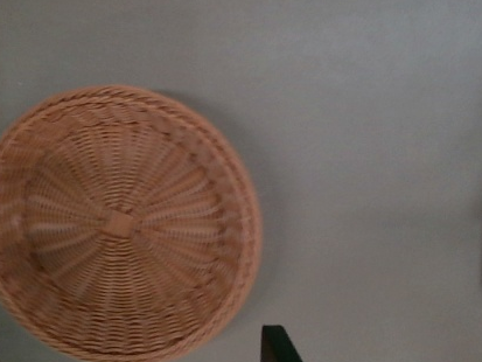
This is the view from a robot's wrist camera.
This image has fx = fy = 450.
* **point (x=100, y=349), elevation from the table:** 5 cm.
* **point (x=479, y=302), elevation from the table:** 0 cm.
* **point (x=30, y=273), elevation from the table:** 2 cm.
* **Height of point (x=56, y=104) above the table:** 6 cm.
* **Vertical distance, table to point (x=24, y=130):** 6 cm.
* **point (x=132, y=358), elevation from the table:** 5 cm.
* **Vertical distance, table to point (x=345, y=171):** 0 cm.
